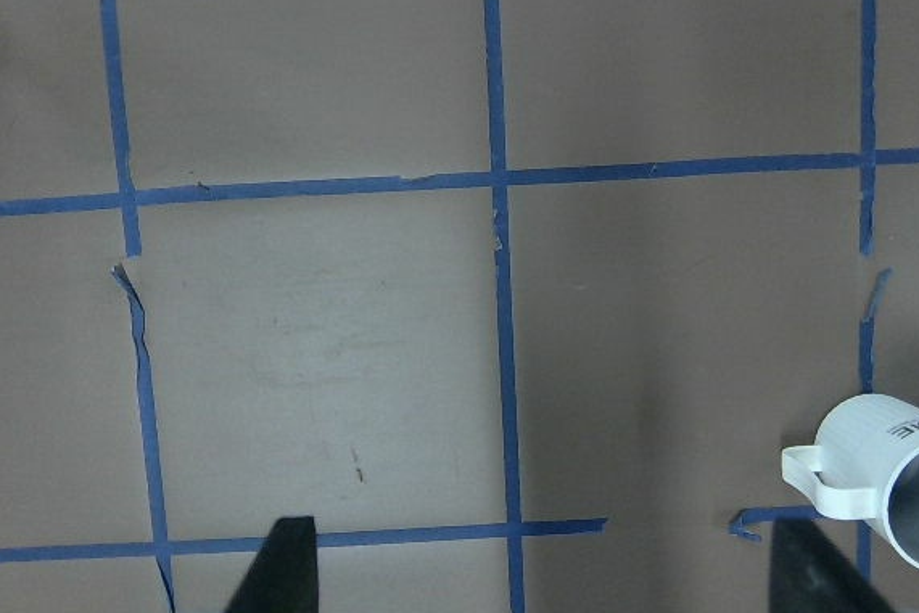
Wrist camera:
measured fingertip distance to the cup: 33.7 cm.
